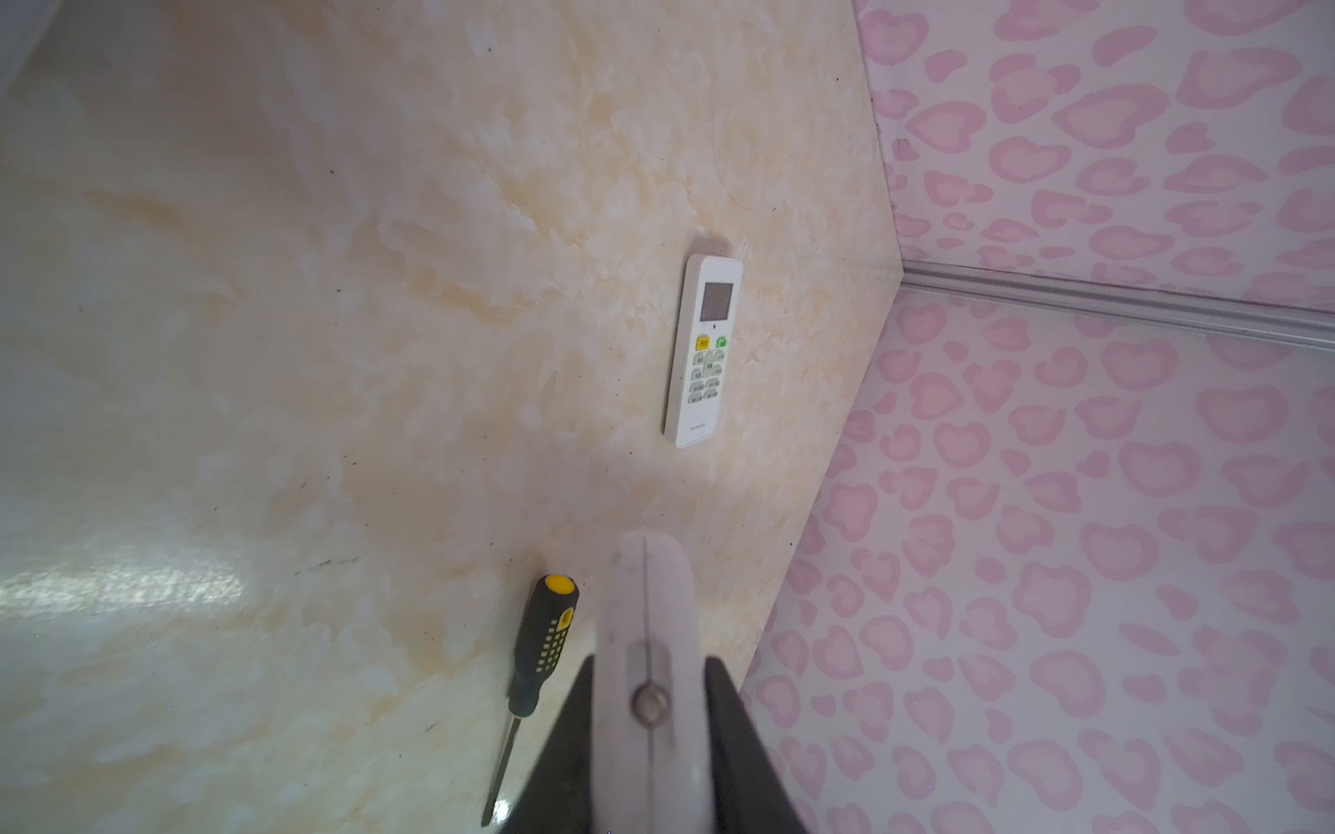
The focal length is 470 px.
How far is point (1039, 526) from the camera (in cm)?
64.2
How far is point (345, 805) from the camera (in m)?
0.239
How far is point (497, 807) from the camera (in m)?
0.340
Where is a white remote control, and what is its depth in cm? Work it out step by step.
Location: (711, 288)
Edges: (690, 444), (716, 256)
Size in pixels = √((716 - 690)² + (444 - 256)²) = 190 px
Actual size ≈ 13.0 cm
Distance = focal length · actual size / size in pixels = 470 · 13.0 / 190 = 32.2 cm
